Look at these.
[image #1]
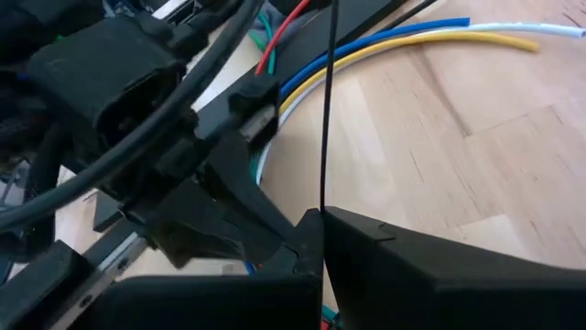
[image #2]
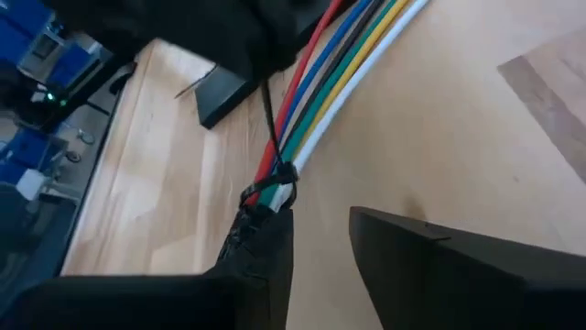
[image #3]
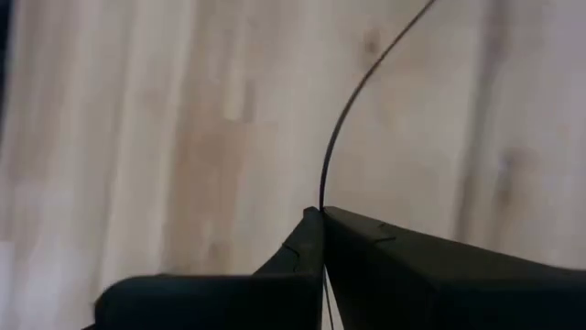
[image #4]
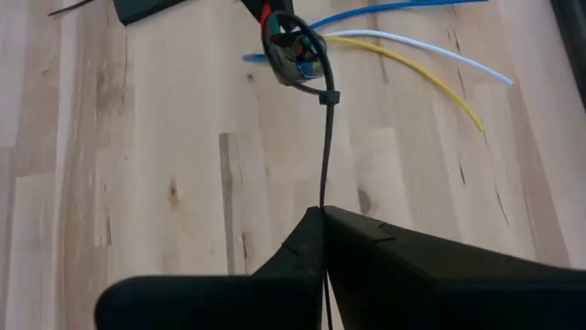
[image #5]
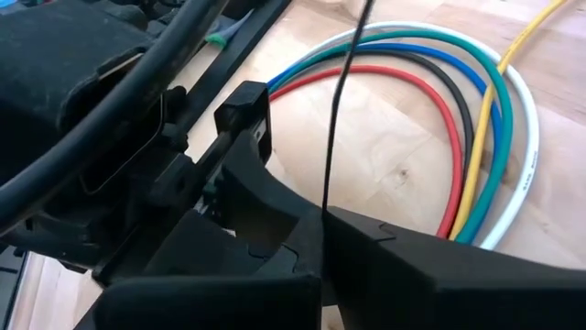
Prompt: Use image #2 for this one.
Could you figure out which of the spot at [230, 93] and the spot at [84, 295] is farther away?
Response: spot at [230, 93]

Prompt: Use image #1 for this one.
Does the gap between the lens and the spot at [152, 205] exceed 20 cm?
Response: no

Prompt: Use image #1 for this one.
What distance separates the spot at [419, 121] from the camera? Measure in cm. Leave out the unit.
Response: 18.2

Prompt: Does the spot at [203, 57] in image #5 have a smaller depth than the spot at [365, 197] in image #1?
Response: no

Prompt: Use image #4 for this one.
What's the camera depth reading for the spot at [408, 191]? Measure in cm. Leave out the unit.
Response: 27.6

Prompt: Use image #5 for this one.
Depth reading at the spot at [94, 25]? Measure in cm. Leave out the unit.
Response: 9.5

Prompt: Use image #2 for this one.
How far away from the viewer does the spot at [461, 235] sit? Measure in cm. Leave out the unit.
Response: 6.1

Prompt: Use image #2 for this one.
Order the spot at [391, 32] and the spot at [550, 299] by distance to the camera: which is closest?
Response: spot at [550, 299]

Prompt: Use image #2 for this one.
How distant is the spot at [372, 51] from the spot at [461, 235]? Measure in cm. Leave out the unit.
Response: 12.6

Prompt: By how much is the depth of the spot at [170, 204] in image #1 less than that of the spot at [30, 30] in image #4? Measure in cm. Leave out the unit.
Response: 20.1

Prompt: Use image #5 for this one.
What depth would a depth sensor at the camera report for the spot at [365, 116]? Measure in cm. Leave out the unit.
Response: 21.3

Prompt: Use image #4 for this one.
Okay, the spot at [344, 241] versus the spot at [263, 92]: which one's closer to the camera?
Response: spot at [344, 241]

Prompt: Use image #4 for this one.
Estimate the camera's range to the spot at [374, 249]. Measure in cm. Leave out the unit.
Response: 6.3

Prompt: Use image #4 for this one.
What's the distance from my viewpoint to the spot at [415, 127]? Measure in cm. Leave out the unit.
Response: 28.8

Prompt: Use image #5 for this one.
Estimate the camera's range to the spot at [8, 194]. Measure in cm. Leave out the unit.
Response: 6.1

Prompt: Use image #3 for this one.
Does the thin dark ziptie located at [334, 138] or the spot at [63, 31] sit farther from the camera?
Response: spot at [63, 31]

